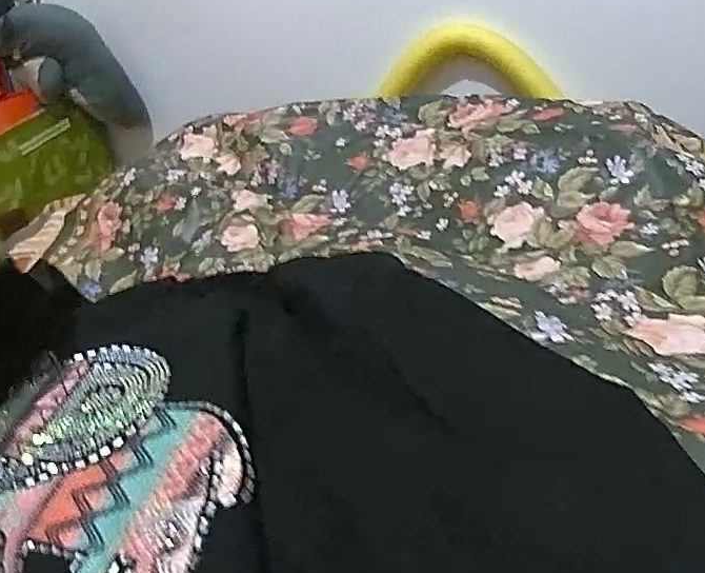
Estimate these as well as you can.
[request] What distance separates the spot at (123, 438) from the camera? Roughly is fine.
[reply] Around 0.25 meters.
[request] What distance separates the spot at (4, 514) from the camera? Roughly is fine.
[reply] Around 0.23 meters.
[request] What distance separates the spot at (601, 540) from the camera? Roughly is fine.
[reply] Around 0.17 meters.
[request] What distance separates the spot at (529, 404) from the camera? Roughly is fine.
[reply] Around 0.22 meters.
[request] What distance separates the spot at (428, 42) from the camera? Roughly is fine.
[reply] Around 1.33 meters.
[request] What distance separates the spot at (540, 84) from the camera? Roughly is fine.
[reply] Around 1.29 meters.
